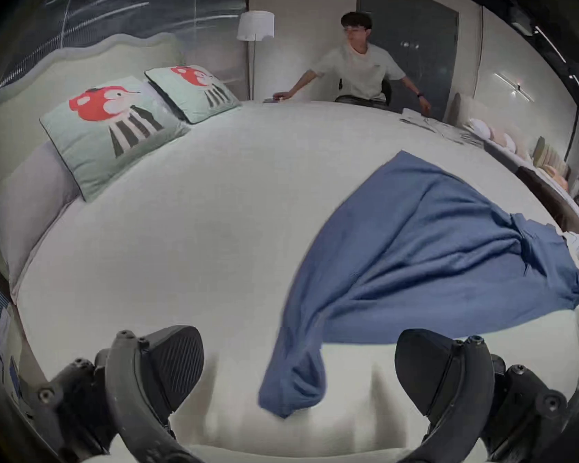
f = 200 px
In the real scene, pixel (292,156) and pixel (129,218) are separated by 30.1 cm, point to point.
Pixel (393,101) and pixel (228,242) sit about 293.3 cm from each other.
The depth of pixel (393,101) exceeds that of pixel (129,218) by 177.7 cm.
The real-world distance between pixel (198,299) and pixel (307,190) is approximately 18.9 cm.
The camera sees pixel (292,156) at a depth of 34.7 cm.
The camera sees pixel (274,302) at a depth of 15.0 cm.
